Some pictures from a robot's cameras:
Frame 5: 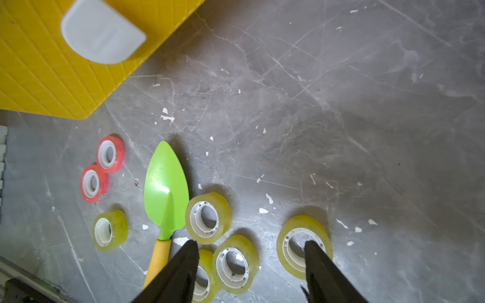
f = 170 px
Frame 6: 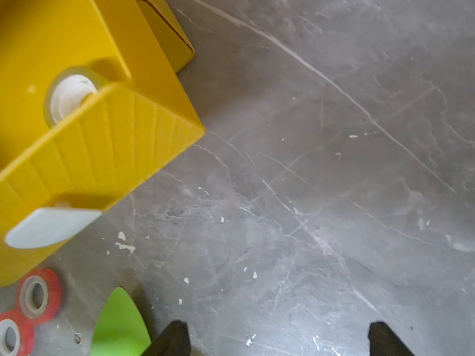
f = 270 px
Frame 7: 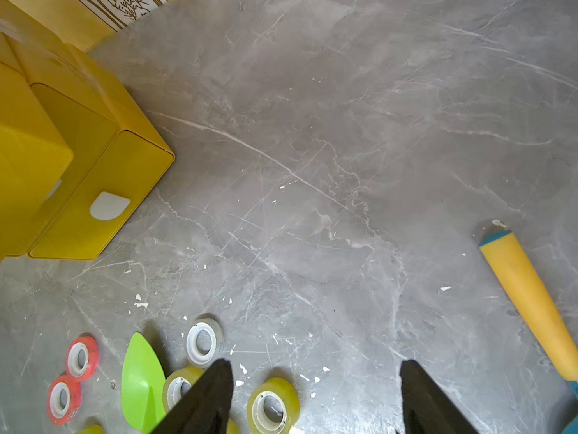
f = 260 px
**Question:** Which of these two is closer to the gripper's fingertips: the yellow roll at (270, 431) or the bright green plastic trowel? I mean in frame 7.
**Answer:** The yellow roll.

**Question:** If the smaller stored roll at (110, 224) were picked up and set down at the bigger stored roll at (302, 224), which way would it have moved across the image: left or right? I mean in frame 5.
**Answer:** Right.

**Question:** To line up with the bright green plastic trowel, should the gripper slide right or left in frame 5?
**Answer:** Left.

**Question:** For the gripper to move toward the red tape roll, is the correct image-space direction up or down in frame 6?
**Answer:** Down.

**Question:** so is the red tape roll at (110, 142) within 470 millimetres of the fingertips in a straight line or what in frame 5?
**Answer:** Yep.

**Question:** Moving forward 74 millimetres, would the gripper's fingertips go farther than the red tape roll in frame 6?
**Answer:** Nope.

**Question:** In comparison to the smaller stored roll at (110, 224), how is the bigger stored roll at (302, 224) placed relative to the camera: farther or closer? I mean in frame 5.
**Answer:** Closer.

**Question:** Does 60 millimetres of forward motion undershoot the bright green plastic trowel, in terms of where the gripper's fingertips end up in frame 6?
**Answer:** Yep.

